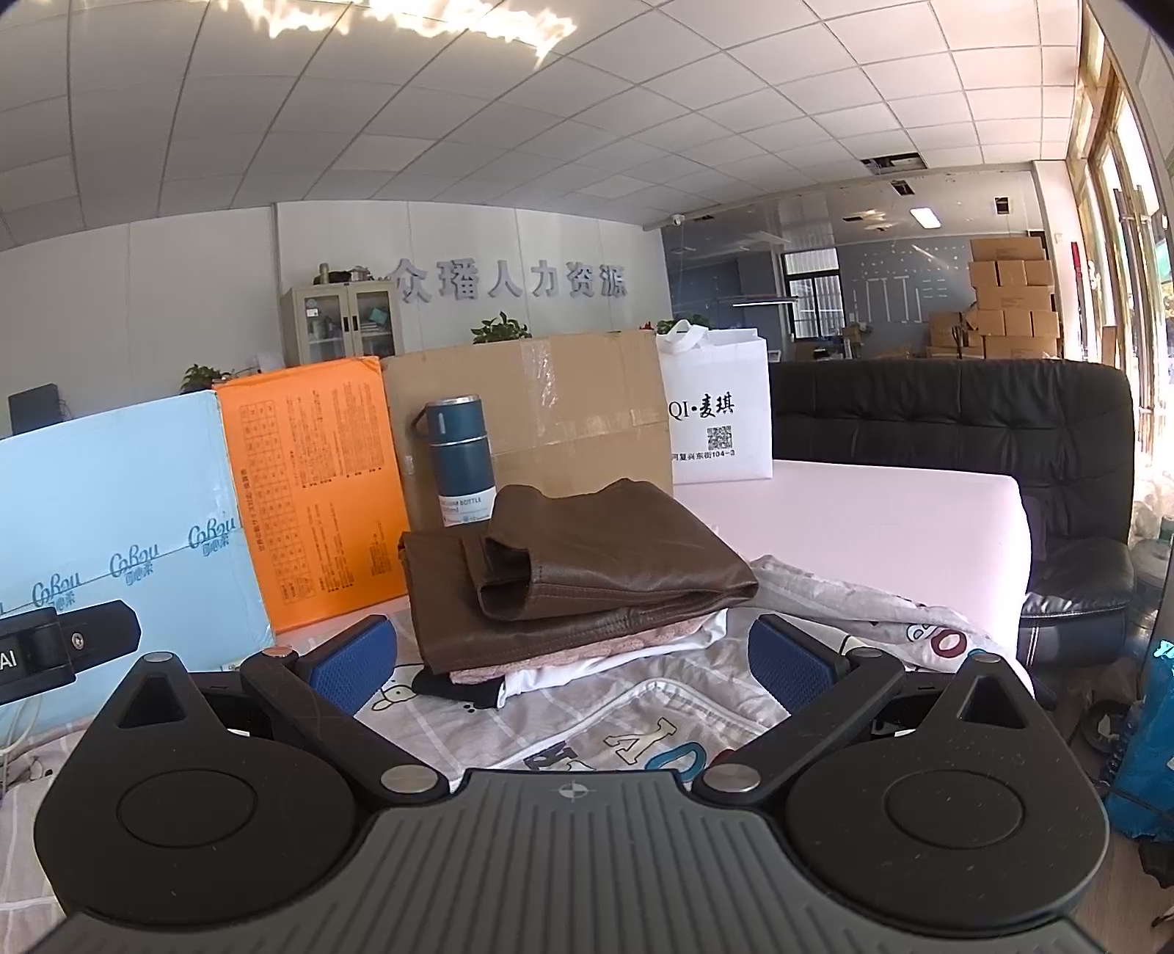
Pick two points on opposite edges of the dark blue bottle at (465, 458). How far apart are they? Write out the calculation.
Actual size ≈ 6.5 cm
Endpoints: (432, 466), (490, 453)
Size in pixels = sqrt((490 - 432)^2 + (466 - 453)^2) = 59 px
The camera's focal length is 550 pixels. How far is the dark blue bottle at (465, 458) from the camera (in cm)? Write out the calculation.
Distance from the camera = focal length * actual size / size in pixels = 550 * 6.5 / 59 = 60.6 cm
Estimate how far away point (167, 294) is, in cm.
291.2
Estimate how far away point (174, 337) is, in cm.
300.1
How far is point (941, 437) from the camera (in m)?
1.444
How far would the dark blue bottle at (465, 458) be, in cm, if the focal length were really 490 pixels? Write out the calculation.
Distance from the camera = focal length * actual size / size in pixels = 490 * 6.5 / 59 = 54.0 cm
